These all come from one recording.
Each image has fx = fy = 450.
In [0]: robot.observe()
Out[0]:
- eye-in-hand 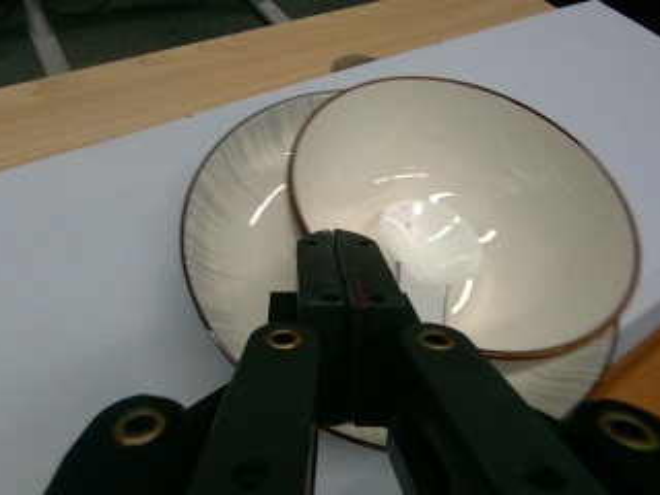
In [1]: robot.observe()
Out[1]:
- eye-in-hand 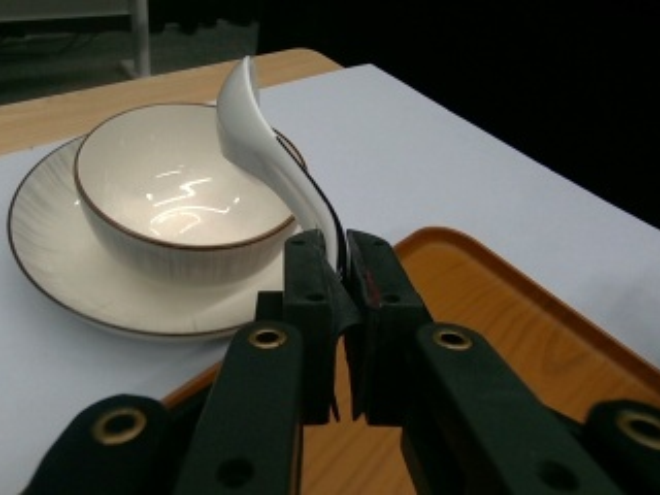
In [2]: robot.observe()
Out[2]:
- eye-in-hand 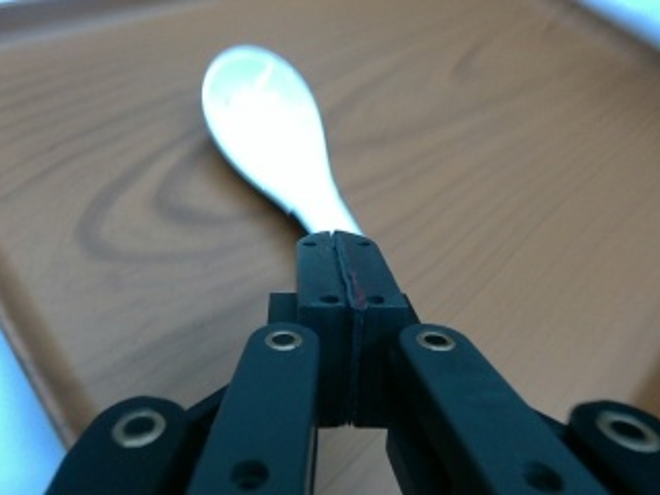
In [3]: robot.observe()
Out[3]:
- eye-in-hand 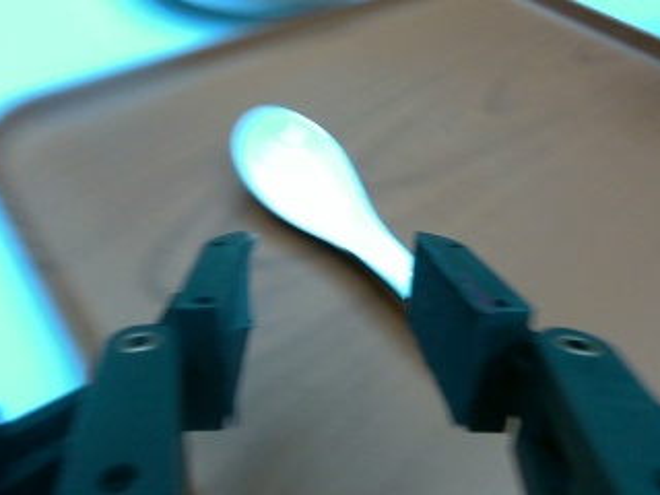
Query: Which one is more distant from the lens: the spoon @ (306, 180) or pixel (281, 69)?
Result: Pixel (281, 69)
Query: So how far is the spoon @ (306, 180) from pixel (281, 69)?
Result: 0.105 meters
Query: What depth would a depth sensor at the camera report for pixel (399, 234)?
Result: 0.189 meters
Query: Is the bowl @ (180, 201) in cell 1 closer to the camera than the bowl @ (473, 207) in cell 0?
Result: No
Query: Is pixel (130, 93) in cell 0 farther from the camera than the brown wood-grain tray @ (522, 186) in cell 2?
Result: Yes
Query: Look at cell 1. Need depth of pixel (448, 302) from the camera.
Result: 0.296 meters
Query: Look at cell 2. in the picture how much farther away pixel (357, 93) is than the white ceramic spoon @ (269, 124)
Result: 0.042 meters
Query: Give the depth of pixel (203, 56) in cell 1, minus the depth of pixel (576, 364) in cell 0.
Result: 1.817 meters
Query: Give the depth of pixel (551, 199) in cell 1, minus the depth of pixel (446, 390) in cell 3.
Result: 0.341 meters
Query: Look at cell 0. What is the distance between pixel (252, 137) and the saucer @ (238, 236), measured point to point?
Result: 0.051 meters
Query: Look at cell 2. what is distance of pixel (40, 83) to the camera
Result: 0.167 meters
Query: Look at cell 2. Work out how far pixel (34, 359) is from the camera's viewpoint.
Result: 0.102 meters
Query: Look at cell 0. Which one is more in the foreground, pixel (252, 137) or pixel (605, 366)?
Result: Pixel (605, 366)
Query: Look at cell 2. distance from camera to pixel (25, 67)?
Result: 0.170 meters
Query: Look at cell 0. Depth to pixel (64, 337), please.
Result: 0.172 meters
